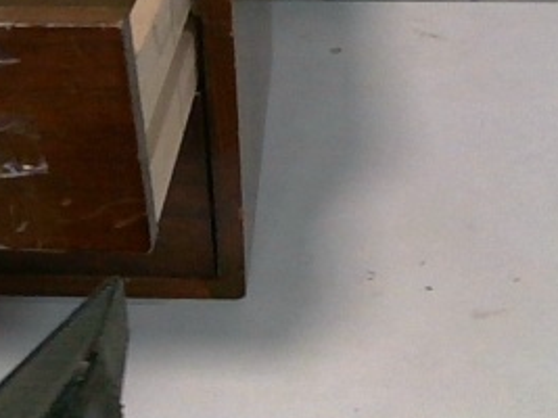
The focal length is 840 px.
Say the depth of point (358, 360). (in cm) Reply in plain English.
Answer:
Depth: 38 centimeters.
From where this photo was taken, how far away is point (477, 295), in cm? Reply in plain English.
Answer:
Maybe 42 centimeters.
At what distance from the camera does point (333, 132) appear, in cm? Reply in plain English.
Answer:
I'd say 53 centimeters.
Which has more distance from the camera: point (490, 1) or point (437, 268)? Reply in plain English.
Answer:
I'd go with point (490, 1).
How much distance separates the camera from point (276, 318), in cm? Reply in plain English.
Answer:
The camera is 41 centimeters from point (276, 318).
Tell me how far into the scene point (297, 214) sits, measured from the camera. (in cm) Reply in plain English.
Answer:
Point (297, 214) sits about 47 centimeters away.
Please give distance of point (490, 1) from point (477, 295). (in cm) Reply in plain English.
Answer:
Approximately 34 centimeters.
